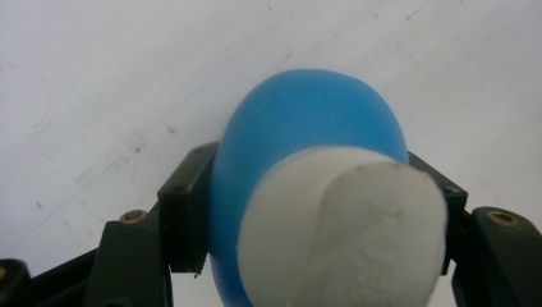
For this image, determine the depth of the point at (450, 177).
about 0.236 m
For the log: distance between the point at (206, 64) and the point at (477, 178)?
about 0.248 m
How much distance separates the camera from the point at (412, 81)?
about 0.228 m
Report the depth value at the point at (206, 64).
about 0.220 m
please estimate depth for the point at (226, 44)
about 0.220 m
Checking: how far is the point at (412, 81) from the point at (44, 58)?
about 0.295 m
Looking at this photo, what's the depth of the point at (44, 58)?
about 0.215 m
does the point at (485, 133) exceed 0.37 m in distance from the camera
no
